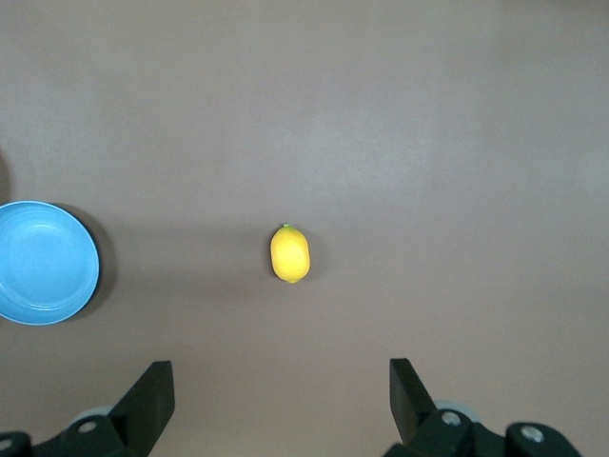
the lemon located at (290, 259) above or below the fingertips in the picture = Above.
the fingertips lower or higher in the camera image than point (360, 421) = Higher.
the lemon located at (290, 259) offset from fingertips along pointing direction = 38.4 cm.
